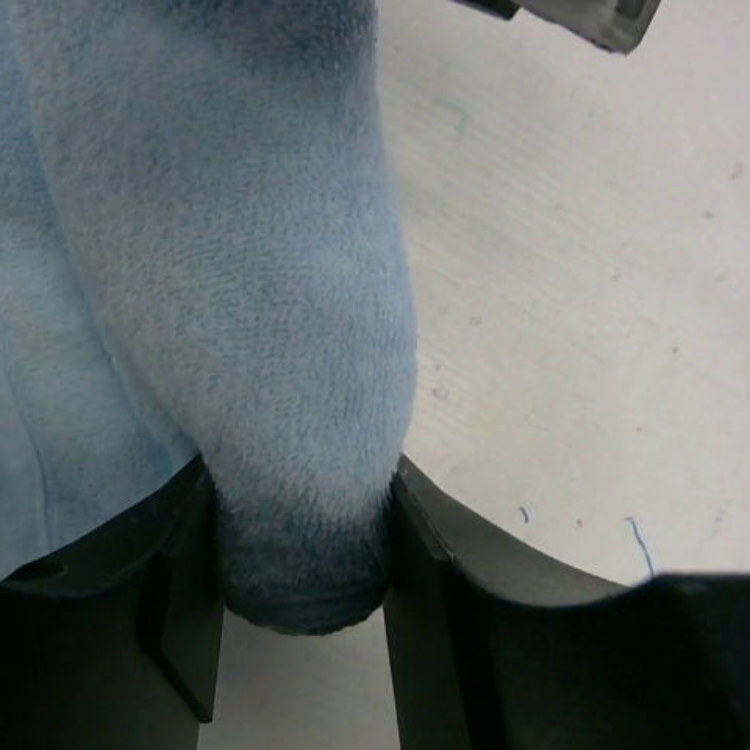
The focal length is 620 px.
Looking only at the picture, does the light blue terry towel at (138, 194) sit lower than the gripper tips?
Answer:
no
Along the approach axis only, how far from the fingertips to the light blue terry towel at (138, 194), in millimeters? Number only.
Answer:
34
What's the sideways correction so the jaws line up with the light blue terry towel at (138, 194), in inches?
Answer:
left 1.4
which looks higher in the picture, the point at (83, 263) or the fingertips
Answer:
the point at (83, 263)
